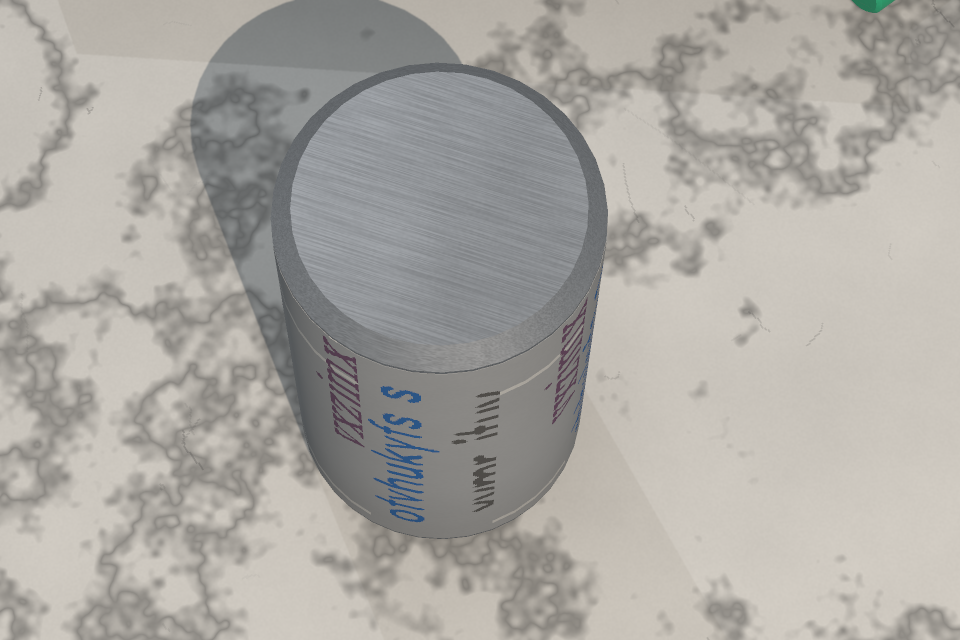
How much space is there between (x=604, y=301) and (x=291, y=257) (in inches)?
5.66

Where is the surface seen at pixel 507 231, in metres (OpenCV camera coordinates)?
(0.005, -0.017, 0.495)

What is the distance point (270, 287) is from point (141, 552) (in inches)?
2.85

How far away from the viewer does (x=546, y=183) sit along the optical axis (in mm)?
499

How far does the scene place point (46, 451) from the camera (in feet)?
1.988

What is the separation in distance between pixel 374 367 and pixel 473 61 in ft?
0.556

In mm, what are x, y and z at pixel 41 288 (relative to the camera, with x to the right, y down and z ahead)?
(-106, -8, 621)

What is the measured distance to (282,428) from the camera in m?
0.609

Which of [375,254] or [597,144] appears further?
[597,144]

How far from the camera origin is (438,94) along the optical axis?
0.506 metres

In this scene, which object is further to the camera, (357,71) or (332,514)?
(357,71)

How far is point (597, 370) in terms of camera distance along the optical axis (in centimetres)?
61.5

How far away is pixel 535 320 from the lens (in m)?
0.490

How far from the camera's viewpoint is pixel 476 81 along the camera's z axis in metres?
0.507

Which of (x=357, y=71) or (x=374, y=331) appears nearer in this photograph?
(x=374, y=331)

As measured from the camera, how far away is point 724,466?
23.88 inches

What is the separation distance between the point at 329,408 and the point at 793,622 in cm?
12.9
